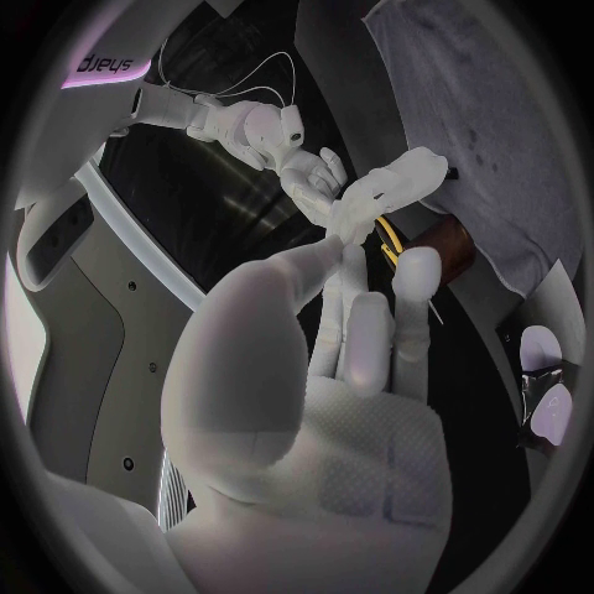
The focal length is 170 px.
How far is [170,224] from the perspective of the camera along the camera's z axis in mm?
1019

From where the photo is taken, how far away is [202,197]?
36.33 inches

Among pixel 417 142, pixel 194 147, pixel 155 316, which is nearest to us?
pixel 417 142

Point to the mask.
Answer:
(396, 186)

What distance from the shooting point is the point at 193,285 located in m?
1.324

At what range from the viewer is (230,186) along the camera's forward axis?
900 millimetres

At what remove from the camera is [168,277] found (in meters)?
1.126

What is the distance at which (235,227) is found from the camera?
1076 mm

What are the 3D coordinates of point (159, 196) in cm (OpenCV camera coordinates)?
(-101.4, -59.0, 87.9)

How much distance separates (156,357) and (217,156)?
3.665 ft

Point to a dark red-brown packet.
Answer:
(448,245)

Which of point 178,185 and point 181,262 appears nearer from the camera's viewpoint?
point 178,185

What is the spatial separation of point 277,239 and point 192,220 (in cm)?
64.1

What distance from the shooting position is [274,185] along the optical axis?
926 mm

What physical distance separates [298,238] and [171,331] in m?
1.109

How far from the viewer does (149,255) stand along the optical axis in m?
1.001

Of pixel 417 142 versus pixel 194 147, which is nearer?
pixel 417 142

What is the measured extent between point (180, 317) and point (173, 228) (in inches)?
22.23

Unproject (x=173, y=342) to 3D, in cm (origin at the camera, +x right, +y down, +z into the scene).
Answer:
(-94.0, 26.7, 103.8)
